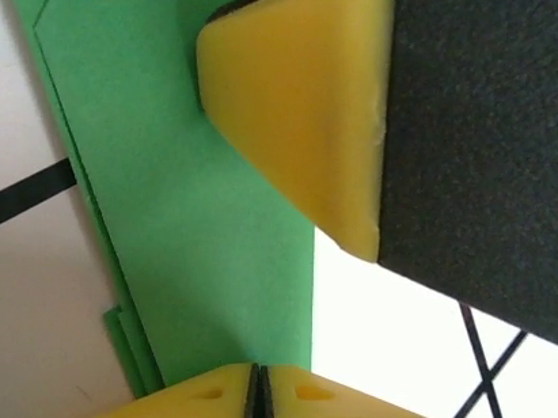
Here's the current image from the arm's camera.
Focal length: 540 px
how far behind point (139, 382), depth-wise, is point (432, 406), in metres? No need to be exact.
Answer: 0.05
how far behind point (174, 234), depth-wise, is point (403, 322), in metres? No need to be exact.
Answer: 0.04
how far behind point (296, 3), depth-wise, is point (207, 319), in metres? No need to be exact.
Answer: 0.03
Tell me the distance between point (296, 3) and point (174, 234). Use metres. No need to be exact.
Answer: 0.04
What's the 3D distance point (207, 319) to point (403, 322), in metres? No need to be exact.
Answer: 0.05
